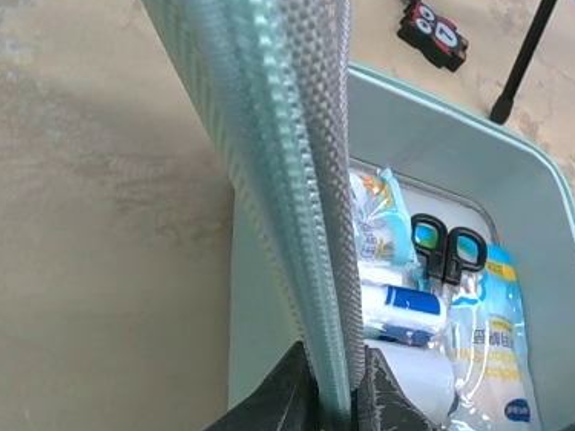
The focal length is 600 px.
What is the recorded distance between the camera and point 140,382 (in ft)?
0.97

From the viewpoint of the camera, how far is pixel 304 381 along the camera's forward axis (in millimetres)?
113

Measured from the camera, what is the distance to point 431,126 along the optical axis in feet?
1.31

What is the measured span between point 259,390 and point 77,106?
0.29 metres

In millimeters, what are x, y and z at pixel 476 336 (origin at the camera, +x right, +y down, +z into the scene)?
(124, 79, 376)

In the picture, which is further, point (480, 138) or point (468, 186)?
point (468, 186)

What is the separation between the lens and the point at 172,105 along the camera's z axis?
396 millimetres

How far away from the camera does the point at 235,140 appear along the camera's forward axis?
0.08 m

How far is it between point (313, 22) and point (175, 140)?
31.7cm

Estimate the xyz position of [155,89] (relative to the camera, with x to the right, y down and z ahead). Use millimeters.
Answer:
(-81, -78, 395)

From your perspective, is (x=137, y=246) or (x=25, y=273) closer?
(x=25, y=273)

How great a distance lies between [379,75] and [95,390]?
9.34 inches

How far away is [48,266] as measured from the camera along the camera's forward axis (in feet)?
1.01

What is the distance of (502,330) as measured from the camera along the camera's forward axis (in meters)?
0.39

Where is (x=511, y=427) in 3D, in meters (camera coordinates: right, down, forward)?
(0.142, 0.134, 0.357)

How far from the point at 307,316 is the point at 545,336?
0.34 m

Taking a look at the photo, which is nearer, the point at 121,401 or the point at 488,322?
the point at 121,401

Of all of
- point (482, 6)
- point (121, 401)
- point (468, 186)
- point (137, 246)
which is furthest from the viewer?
point (482, 6)

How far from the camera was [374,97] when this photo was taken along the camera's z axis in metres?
0.38

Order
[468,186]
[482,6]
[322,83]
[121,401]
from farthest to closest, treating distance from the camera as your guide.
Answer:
[482,6] → [468,186] → [121,401] → [322,83]

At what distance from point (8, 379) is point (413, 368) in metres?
0.19

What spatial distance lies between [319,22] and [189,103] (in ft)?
1.10

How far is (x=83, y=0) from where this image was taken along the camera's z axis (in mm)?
405
